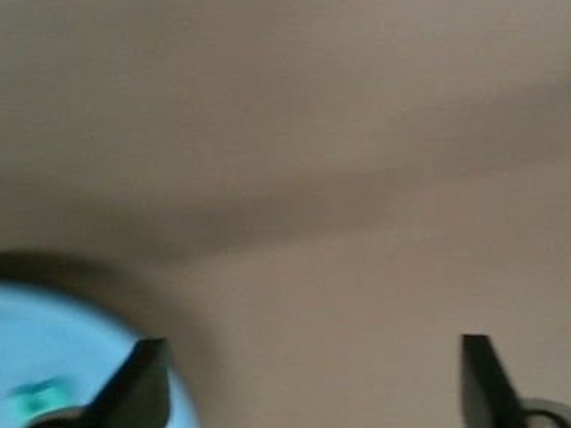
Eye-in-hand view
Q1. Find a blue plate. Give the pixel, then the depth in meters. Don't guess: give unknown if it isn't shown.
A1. (2, 336), 0.278 meters

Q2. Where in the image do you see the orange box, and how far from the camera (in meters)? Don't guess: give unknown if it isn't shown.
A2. unknown

